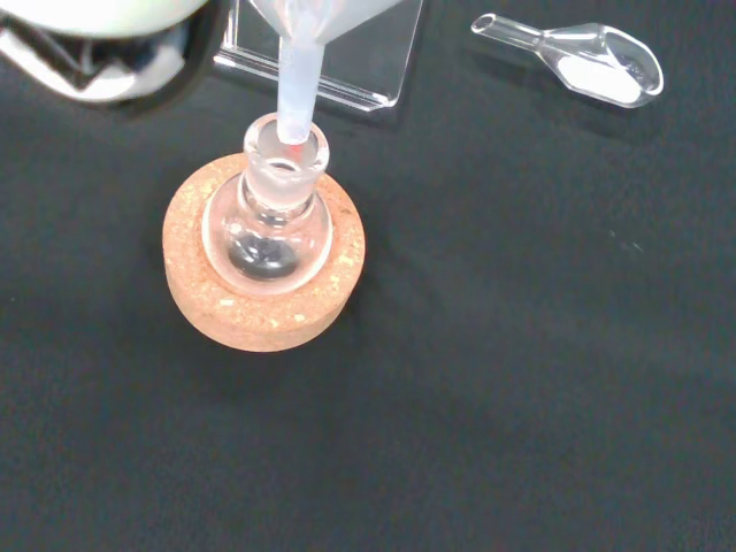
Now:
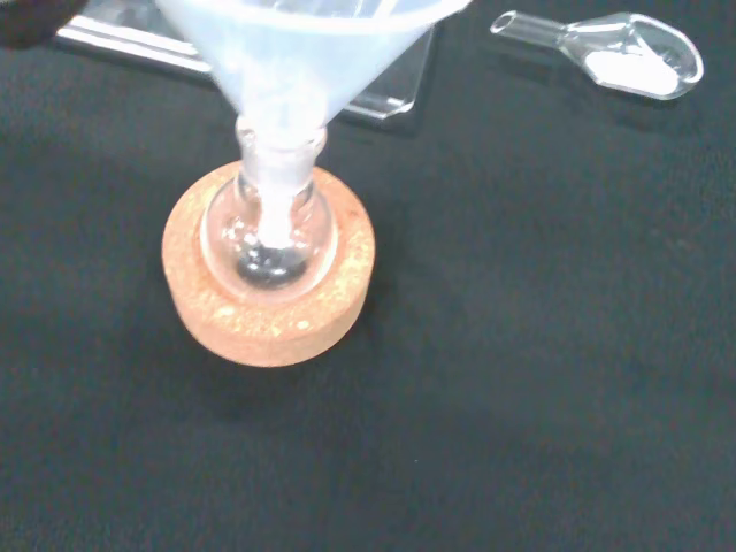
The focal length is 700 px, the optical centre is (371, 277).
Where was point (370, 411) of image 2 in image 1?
[354, 395]
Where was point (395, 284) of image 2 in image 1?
[378, 276]
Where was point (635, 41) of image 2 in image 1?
[605, 51]
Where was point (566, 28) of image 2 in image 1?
[542, 33]
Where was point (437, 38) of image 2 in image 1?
[420, 35]
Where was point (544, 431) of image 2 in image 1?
[509, 416]
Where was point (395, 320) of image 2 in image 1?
[377, 310]
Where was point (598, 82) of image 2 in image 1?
[569, 86]
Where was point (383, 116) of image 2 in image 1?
[367, 110]
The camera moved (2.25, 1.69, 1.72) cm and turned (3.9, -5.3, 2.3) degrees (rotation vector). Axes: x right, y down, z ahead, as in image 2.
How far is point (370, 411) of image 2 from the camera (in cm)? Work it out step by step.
Same point in image 1: (354, 395)
Lens distortion: small
Without the rotation = (354, 395) rotated by (-3.9, 5.3, -2.3) degrees = (425, 444)
Disparity in x = 425 - 370 = 55 px
Pixels from centre = 425 - 371 = 54 px
Depth = (focal length × move right - pixels from centre × move ahead) / disparity = (700 × 2.25 - 54 × 1.72) / 55 = (1575 - 92.88) / 55 = 1482.12 / 55 = 26.9 cm
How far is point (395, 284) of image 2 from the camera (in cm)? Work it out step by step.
Same point in image 1: (378, 276)
Lens distortion: small
Without the rotation = (378, 276) rotated by (-3.9, 5.3, -2.3) degrees = (444, 322)
Disparity in x = 444 - 395 = 49 px
Pixels from centre = 444 - 371 = 73 px
Depth = (focal length × move right - pixels from centre × move ahead) / disparity = (700 × 2.25 - 73 × 1.72) / 49 = (1575 - 125.56) / 49 = 1449.44 / 49 = 29.6 cm
